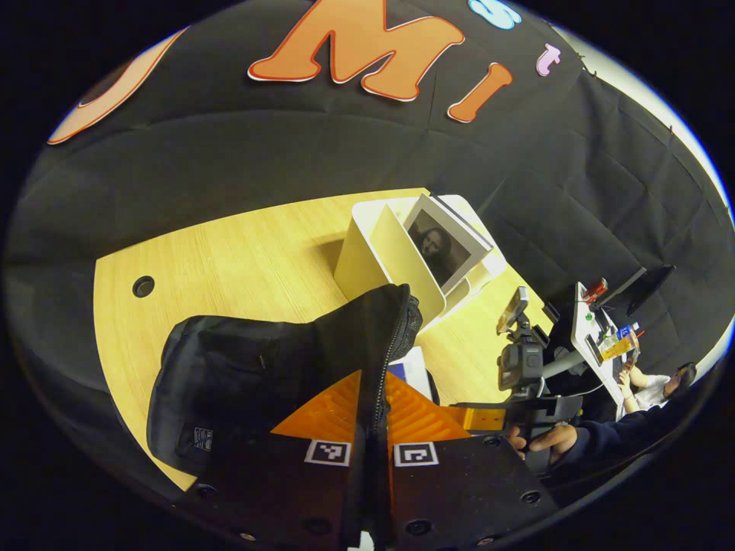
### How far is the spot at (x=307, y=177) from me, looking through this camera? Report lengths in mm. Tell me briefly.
The distance between the lens and the spot at (x=307, y=177) is 575 millimetres.

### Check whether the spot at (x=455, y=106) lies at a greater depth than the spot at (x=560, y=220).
no

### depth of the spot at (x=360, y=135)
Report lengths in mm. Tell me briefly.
From where the picture was taken, the spot at (x=360, y=135) is about 510 millimetres away.

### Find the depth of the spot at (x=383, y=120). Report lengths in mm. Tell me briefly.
Along the camera's viewing axis, the spot at (x=383, y=120) is 487 millimetres out.

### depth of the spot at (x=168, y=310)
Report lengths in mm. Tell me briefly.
In this image, the depth of the spot at (x=168, y=310) is roughly 359 millimetres.

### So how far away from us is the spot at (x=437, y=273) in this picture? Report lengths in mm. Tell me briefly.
The z-distance from the camera to the spot at (x=437, y=273) is 461 millimetres.

